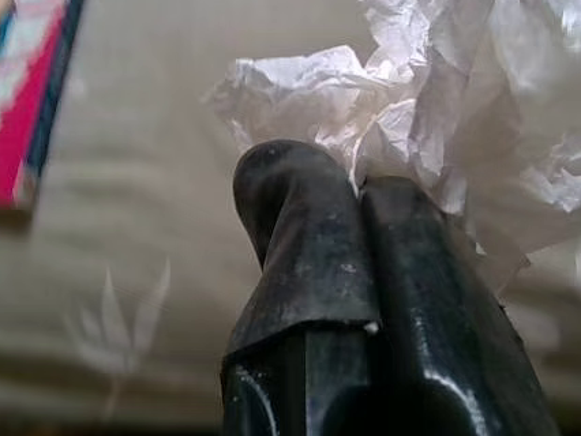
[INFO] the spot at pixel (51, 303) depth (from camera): 27.3 centimeters.
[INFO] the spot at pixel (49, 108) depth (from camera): 26.9 centimeters.
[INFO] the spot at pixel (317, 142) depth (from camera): 10.7 centimeters.
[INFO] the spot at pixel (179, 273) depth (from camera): 27.0 centimeters.
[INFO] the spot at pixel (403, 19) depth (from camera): 11.7 centimeters.
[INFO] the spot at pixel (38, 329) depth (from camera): 27.7 centimeters.
